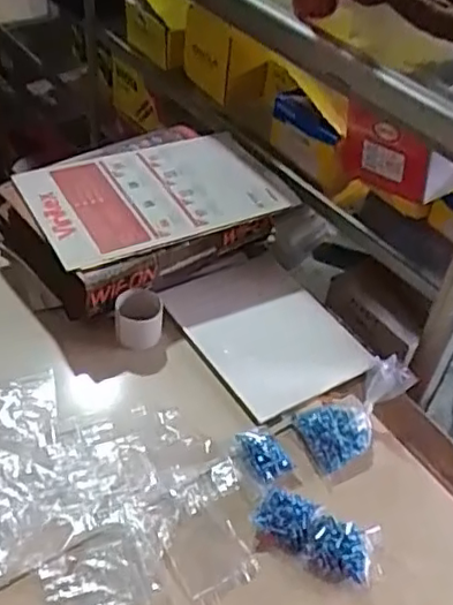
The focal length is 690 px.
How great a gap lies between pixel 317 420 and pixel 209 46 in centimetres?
70.4

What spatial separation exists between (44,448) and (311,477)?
0.991ft

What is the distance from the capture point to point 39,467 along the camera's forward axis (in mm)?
744

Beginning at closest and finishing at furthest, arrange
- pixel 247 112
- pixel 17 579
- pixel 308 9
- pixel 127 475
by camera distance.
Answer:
pixel 17 579 < pixel 127 475 < pixel 308 9 < pixel 247 112

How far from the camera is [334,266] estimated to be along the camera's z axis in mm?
1213

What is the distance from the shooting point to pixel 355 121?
948 mm

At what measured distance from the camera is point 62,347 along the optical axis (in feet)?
3.00

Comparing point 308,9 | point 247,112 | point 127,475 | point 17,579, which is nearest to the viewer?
point 17,579

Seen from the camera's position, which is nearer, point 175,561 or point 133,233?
point 175,561

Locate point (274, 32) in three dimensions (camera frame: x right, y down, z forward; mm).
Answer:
(72, -404, 1033)

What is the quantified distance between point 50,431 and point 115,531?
0.15 meters

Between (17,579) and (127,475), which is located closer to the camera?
(17,579)

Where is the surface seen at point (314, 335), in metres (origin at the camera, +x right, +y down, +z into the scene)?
(0.116, 0.045, 0.908)

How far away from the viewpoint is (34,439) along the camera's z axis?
778 millimetres

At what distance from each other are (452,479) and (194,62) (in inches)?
33.21

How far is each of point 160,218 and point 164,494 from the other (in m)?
0.38

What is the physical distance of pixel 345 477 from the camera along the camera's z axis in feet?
2.55

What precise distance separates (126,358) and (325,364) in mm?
260

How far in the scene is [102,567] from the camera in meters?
0.68

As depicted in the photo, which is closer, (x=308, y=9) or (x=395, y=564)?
(x=395, y=564)

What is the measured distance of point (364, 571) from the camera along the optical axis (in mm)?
690

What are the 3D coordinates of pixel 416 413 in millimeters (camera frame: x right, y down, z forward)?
(235, 137, 848)

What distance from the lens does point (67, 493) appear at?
2.385ft
